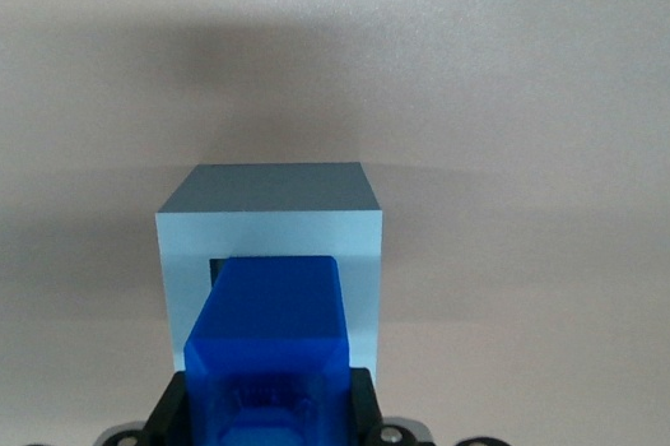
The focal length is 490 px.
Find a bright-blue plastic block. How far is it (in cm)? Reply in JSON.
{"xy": [268, 344], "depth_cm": 13.7}
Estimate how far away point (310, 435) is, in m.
0.13
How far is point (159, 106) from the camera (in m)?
0.26
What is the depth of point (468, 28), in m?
0.25
